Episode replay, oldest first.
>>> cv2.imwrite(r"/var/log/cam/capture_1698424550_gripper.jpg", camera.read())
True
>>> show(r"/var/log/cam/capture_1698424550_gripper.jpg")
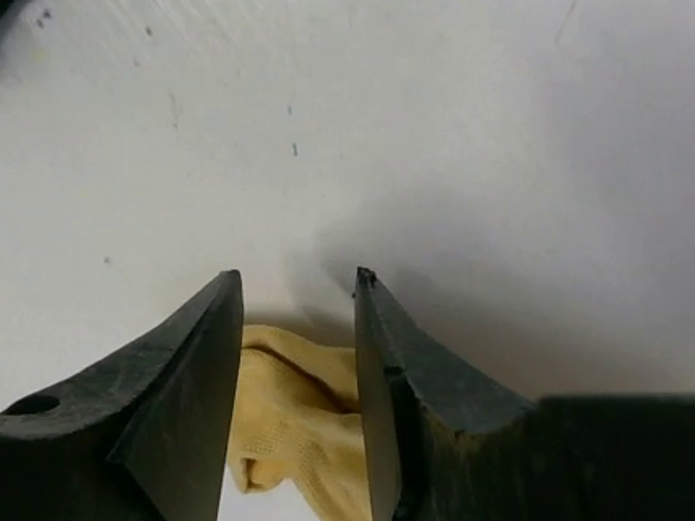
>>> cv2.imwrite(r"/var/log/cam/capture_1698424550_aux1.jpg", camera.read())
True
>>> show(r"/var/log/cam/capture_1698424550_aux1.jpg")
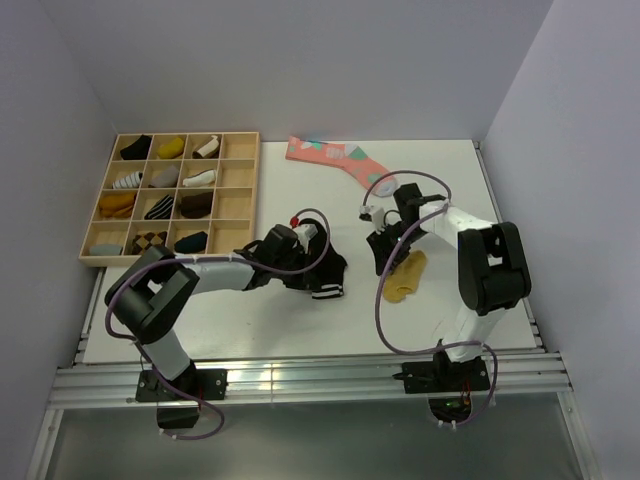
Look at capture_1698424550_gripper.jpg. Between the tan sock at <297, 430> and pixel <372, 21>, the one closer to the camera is pixel <372, 21>.
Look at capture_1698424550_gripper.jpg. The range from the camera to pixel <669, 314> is 14.6 centimeters.
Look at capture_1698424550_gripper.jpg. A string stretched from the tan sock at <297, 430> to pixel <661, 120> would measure 11.9 centimeters.
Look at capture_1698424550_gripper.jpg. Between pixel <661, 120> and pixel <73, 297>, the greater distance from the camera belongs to pixel <73, 297>.
